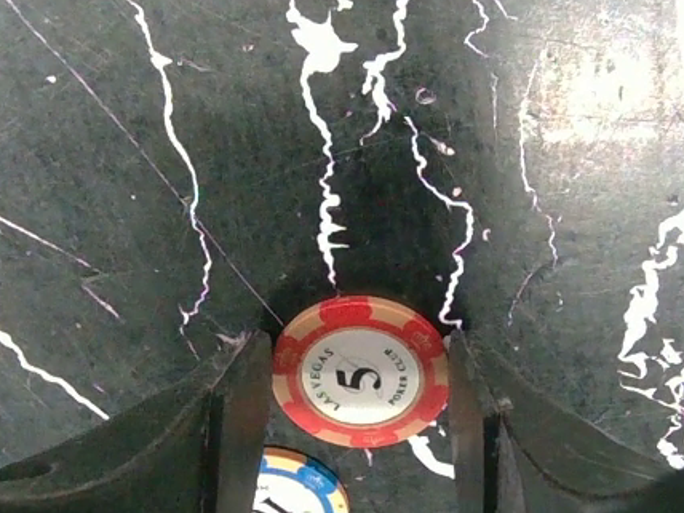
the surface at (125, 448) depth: 8.4 centimetres
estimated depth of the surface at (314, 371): 15.1 centimetres
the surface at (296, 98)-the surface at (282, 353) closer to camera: The surface at (296, 98)
